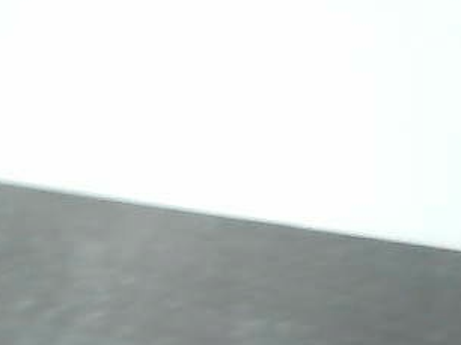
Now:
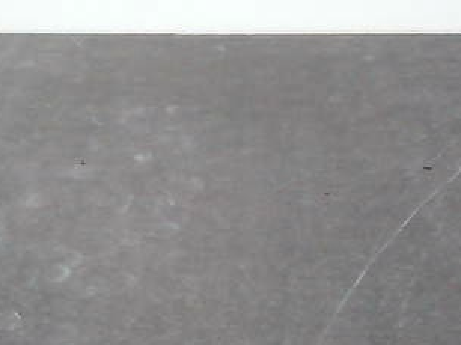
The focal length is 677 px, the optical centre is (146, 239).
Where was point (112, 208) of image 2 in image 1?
out of view
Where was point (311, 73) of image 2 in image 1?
[417, 298]
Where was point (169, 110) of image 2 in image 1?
[281, 327]
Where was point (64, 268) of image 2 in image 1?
out of view
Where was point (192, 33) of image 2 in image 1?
[311, 227]
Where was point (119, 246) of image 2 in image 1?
out of view
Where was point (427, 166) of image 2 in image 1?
out of view
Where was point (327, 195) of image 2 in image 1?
out of view
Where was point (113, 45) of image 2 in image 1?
[239, 234]
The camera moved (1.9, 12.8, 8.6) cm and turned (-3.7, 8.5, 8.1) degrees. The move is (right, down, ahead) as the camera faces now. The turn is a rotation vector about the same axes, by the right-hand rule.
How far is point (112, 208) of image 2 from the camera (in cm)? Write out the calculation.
Match in image 1: out of view, so can't triangulate
Depth ~ 40.4 cm
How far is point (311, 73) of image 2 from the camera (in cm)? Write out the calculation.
Match in image 1: (417, 298)
Lens distortion: small
With the camera's turn undone = (417, 298) rotated by (3.7, -8.5, -8.1) degrees = (308, 223)
Shift in y = 223 - 73 = 150 px
Pixels from centre = 223 - 239 = -16 px
Depth = (focal length * move down - pixels from centre * move ahead) / shift = (677 * 12.8 - (-16) * 8.6) / 150 = (8665.6 - (-137.6)) / 150 = 8803.2 / 150 = 58.7 cm
